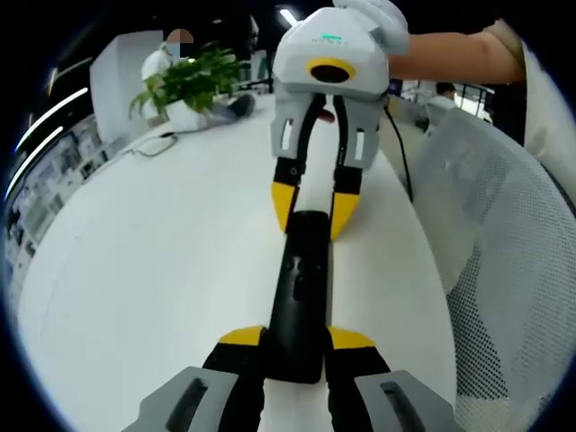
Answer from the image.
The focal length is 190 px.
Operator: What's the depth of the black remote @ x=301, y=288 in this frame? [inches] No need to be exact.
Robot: 5in.
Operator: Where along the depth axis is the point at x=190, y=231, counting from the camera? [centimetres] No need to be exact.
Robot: I'd say 19cm.
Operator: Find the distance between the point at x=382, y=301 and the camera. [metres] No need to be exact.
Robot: 0.14m.
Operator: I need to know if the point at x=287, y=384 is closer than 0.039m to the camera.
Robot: No
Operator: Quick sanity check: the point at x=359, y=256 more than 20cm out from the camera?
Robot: No
